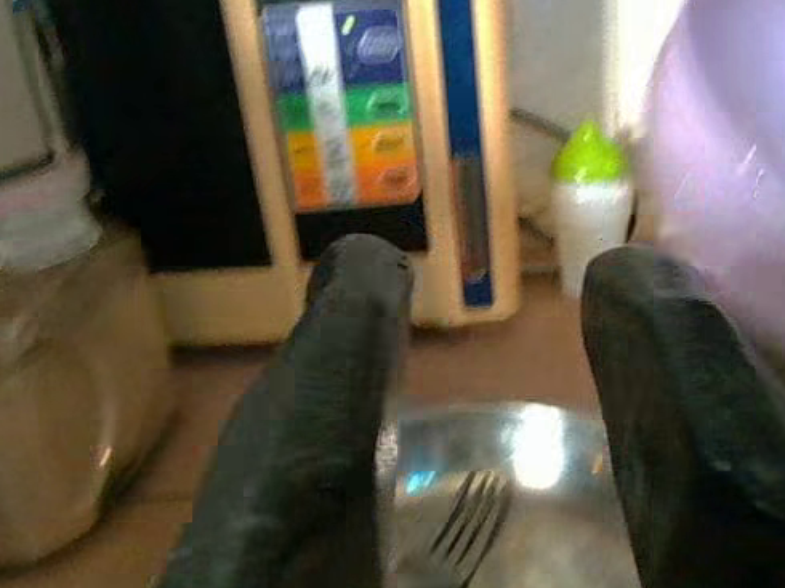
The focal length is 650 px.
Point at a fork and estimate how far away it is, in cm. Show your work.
Position in the image: (436, 569)
Opposite edges: (431, 533), (479, 565)
Apparent size = sqrt((479 - 431)^2 + (565 - 533)^2) = 58 px
Real size ≈ 2.1 cm
Depth = focal length * real size / apparent size = 650 * 2.1 / 58 = 23.5 cm
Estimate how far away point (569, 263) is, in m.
0.43
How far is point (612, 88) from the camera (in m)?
0.49
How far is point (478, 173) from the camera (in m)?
0.34
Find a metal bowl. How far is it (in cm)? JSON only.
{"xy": [556, 567], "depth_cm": 23.2}
